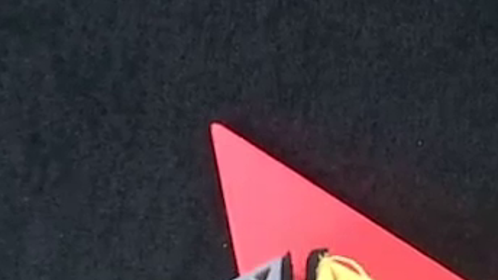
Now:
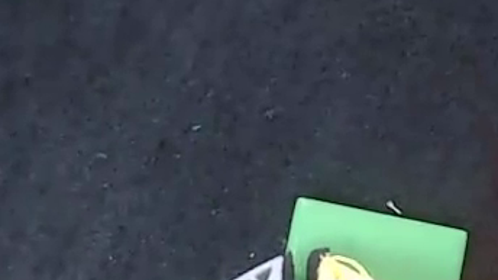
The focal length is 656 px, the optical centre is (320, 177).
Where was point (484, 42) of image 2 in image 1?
[141, 123]
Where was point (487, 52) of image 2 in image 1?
[146, 131]
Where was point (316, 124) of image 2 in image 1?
[13, 249]
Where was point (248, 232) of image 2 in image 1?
out of view
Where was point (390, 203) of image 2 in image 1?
out of view
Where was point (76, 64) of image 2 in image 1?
out of view
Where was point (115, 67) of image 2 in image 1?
out of view
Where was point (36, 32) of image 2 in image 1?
out of view
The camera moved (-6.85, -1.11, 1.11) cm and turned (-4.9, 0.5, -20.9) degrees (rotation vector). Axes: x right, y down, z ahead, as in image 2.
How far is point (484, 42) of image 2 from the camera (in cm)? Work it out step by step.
In image 1: (141, 123)
Lens distortion: small
Without the rotation = (141, 123) rotated by (4.9, -0.5, 20.9) degrees = (174, 4)
Parallax in x = 174 − 484 = -310 px
Pixels from centre = 174 − 320 = -146 px
Depth = (focal length × move right − pixels from centre × move ahead) ÷ parallax = (656 × (-6.85) − (-146) × 1.11) ÷ (-310) = (-4493.6 − (-162.06)) ÷ (-310) = -4331.54 ÷ (-310) = 14.0 cm
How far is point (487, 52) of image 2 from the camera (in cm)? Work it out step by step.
In image 1: (146, 131)
Lens distortion: small
Without the rotation = (146, 131) rotated by (4.9, -0.5, 20.9) degrees = (176, 14)
Parallax in x = 176 − 487 = -311 px
Pixels from centre = 176 − 320 = -144 px
Depth = (focal length × move right − pixels from centre × move ahead) ÷ parallax = (656 × (-6.85) − (-144) × 1.11) ÷ (-311) = (-4493.6 − (-159.84)) ÷ (-311) = -4333.76 ÷ (-311) = 13.9 cm
